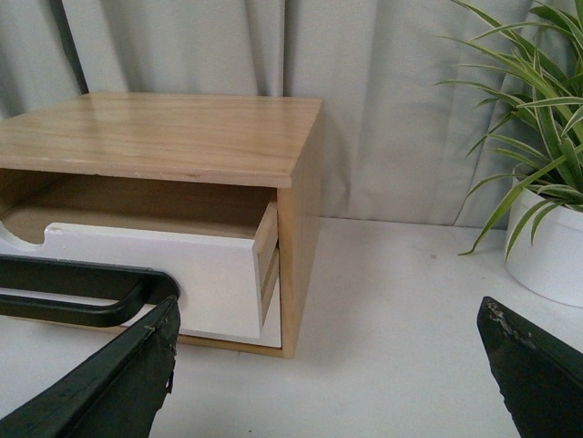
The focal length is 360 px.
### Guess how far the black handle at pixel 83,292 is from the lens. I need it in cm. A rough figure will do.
25 cm.

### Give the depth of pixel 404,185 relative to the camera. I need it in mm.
568 mm.

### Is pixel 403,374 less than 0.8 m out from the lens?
Yes.

